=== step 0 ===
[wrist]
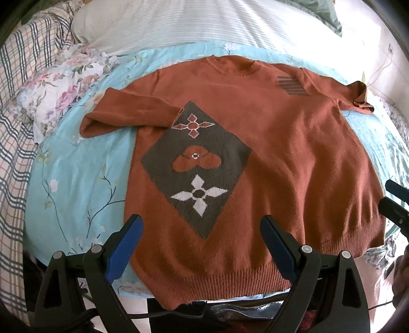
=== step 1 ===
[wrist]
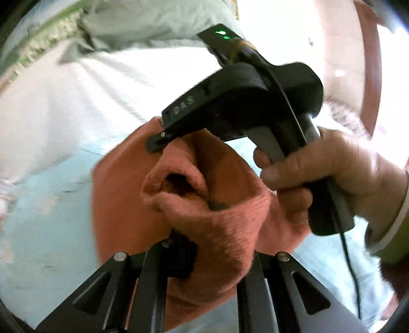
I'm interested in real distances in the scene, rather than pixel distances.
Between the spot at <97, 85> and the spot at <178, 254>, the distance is 421 millimeters.
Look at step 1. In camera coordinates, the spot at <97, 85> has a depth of 292 millimeters.
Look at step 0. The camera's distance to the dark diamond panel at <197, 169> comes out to 215 millimeters.
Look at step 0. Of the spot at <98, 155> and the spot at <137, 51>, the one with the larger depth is the spot at <137, 51>.
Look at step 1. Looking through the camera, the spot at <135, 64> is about 306 millimeters away.
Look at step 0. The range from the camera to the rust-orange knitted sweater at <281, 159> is 211 millimeters.
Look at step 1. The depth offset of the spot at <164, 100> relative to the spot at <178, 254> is 315 millimeters.
